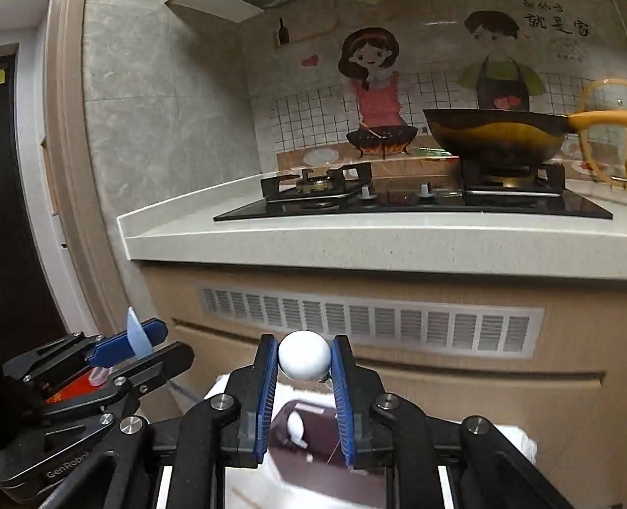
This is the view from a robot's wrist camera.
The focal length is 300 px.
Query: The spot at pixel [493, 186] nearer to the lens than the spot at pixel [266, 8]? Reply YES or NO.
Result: YES
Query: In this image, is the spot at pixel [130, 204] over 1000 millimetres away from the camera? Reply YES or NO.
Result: NO
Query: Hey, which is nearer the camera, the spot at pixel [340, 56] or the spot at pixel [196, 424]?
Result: The spot at pixel [196, 424]
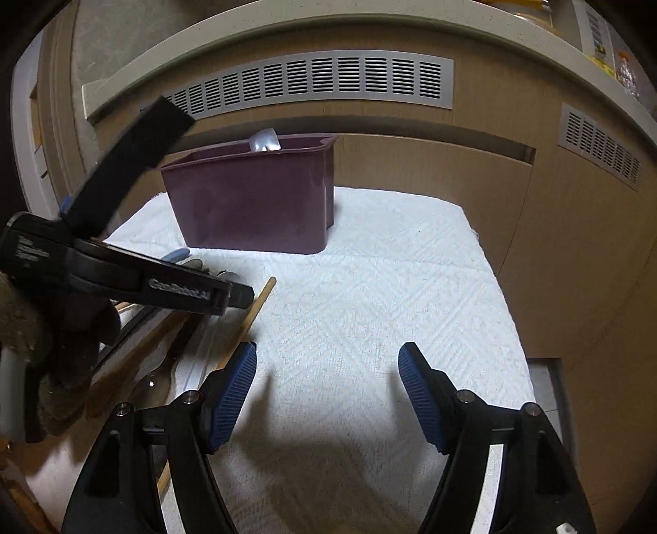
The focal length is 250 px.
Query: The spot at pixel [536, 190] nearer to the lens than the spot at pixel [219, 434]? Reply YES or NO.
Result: NO
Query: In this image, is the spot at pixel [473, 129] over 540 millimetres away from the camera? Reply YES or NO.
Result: NO
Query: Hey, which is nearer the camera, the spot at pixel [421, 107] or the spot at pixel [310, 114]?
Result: The spot at pixel [421, 107]
